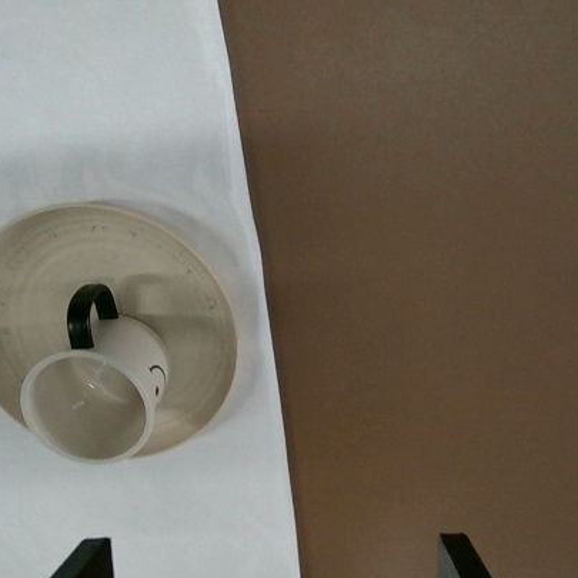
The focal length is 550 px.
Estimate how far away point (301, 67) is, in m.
0.40
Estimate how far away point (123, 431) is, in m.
0.46
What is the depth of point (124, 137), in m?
0.41
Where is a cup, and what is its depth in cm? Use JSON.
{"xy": [92, 396], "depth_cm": 48.8}
